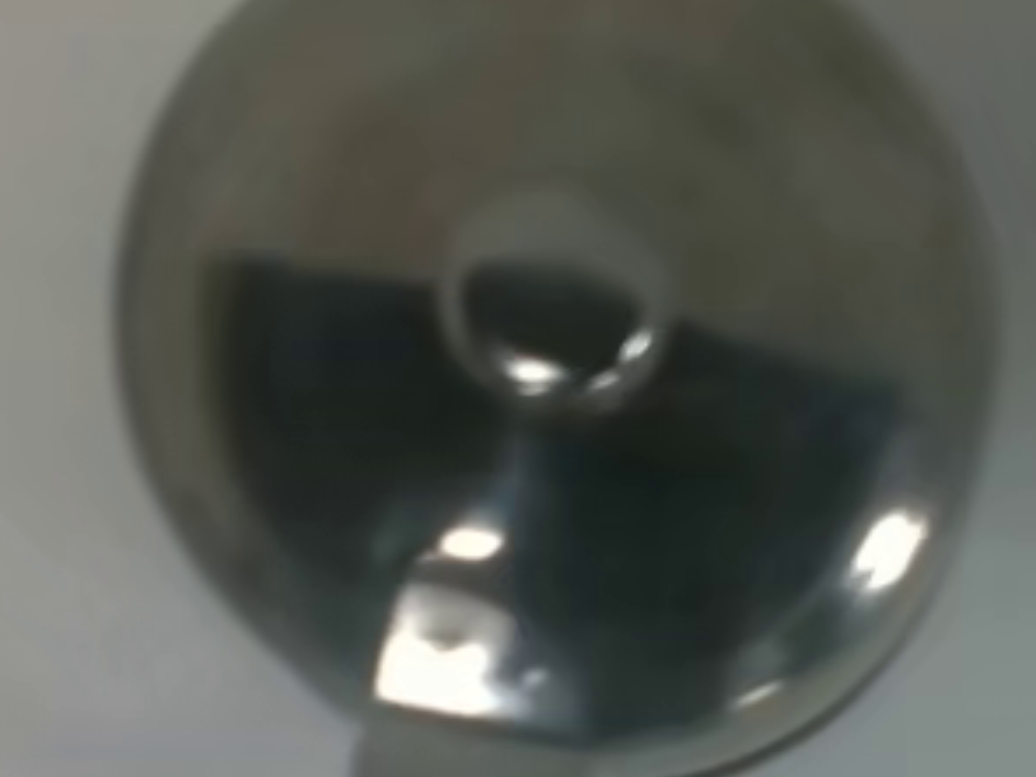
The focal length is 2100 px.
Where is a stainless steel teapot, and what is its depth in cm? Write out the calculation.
Pixel: (565, 274)
Edge pixels: (232, 604), (987, 251)
Apparent span = √((987 − 232)² + (604 − 251)²) = 833 px
Real span ≈ 7.0 cm
Distance from the camera = focal length × real span / apparent span = 2100 × 7.0 / 833 = 17.6 cm
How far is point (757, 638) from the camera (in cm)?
17.5
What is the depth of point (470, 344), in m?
0.165
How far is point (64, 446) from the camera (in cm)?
26.2
